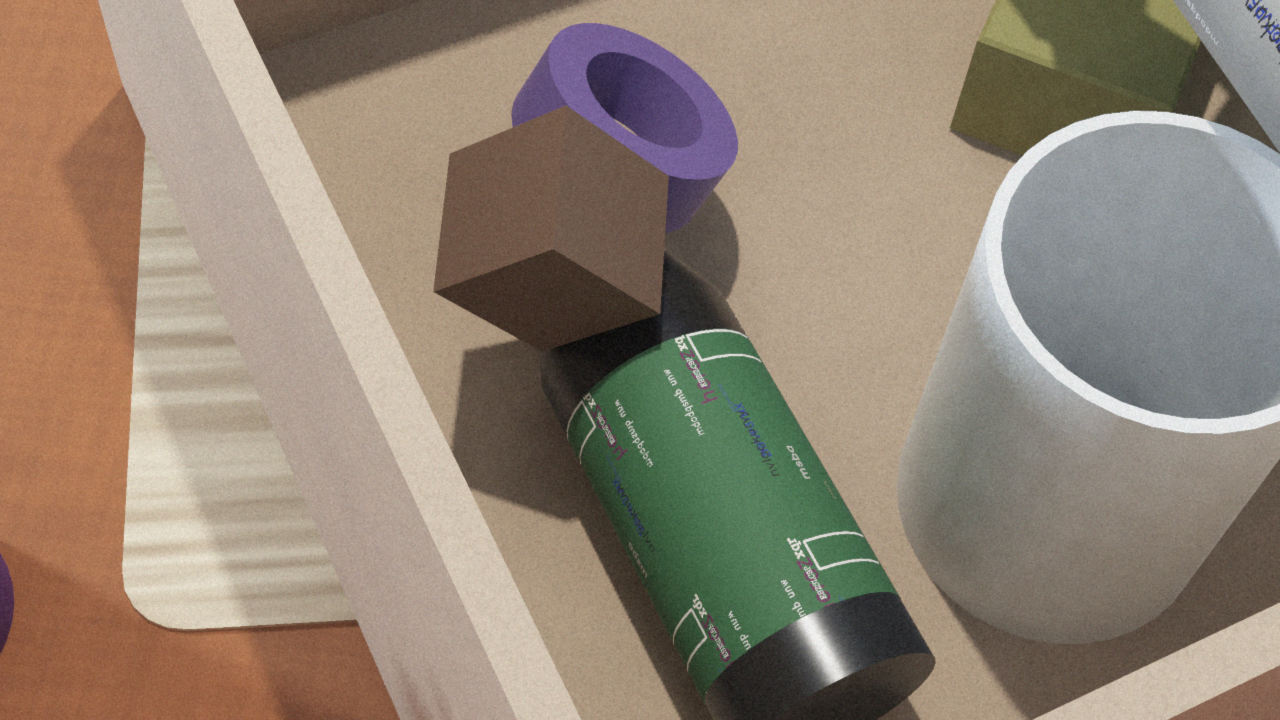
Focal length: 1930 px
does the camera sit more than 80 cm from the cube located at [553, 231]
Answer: nope
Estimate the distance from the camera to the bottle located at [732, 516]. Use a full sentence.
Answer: The estimated depth of the bottle located at [732, 516] from the camera is 40.8 cm.
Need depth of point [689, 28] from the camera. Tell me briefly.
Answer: Point [689, 28] appears at a camera distance of 53.5 cm.
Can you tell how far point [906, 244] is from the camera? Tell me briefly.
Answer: From the lens, point [906, 244] is about 50.3 cm away.
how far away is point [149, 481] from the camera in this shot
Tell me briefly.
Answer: Looking through the camera, point [149, 481] is about 46.1 cm away.
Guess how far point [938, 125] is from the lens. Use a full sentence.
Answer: From the viewpoint of this photo, point [938, 125] is 52.3 cm away.
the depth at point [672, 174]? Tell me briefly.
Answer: The depth of point [672, 174] is 44.6 cm.
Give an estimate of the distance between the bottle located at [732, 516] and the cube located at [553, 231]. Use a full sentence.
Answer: As the crow flies, the bottle located at [732, 516] to the cube located at [553, 231] is 7.1 cm.
